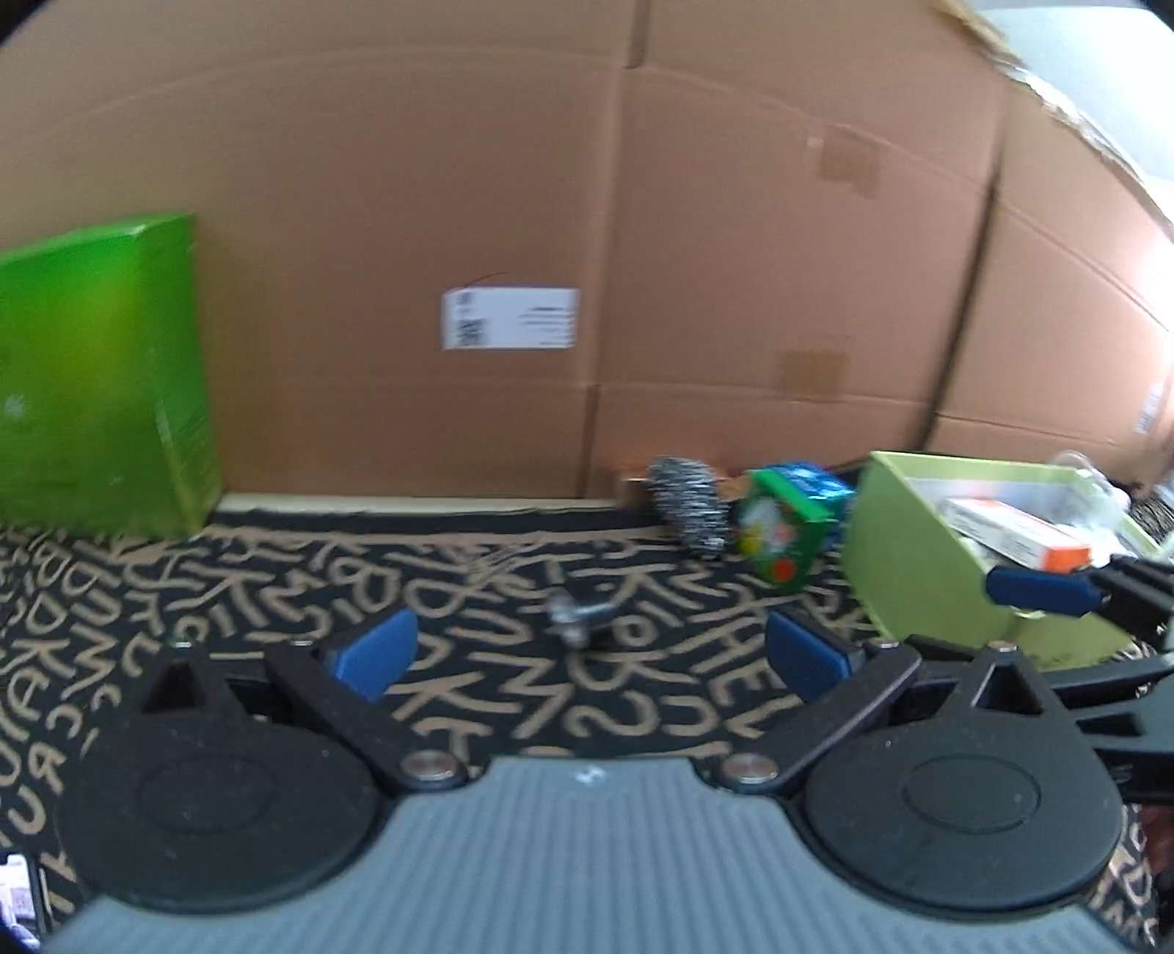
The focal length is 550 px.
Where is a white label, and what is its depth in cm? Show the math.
Location: (519, 319)
Endpoints: (442, 318), (576, 317)
Span in the image = √((576 − 442)² + (318 − 317)²) = 134 px
Physical span ≈ 8.7 cm
Distance from the camera = focal length × physical span / span in the image = 550 × 8.7 / 134 = 35.7 cm
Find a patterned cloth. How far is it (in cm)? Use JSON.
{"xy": [687, 680], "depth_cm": 27.3}
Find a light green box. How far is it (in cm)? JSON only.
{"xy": [910, 571], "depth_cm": 29.1}
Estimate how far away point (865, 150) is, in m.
0.310
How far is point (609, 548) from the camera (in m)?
0.366
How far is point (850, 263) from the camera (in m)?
0.360
